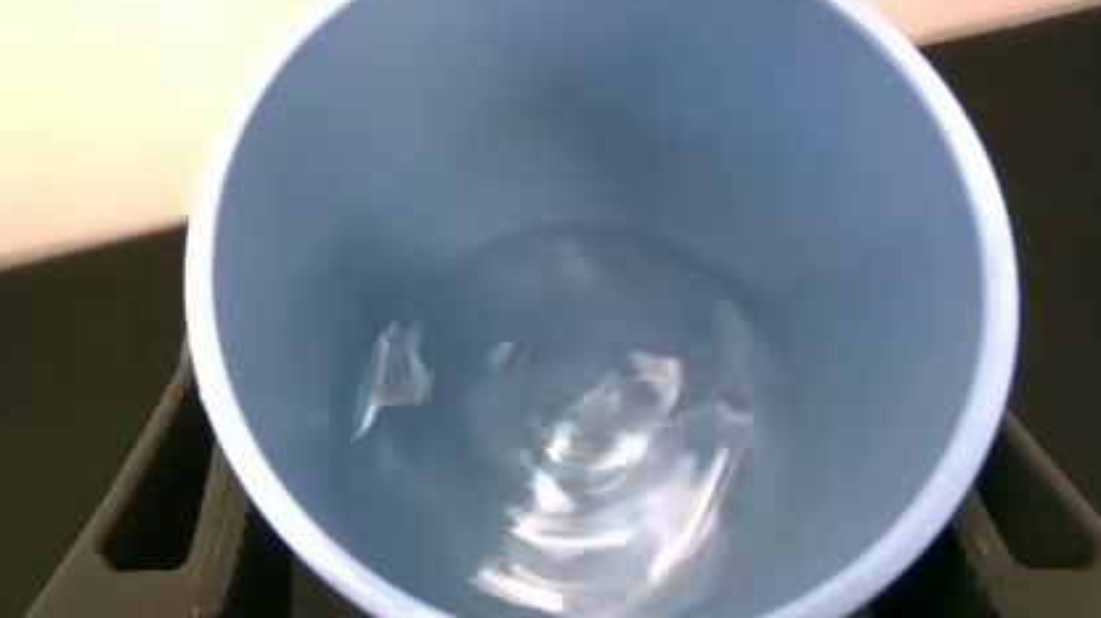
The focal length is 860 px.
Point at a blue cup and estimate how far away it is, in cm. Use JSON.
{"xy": [579, 72], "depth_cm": 10.7}
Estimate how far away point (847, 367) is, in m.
0.102
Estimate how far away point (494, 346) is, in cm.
13.5
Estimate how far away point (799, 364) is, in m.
0.113
